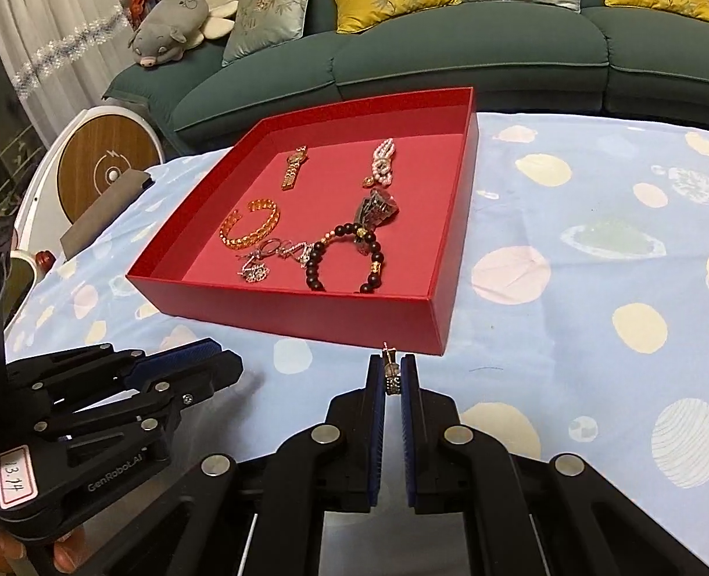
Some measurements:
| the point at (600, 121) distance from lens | 264 mm |
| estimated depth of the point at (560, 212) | 212 mm |
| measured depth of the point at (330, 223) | 279 mm |
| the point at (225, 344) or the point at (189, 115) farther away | the point at (189, 115) |
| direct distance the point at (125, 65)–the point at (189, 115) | 569 mm |
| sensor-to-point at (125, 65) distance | 1111 mm |
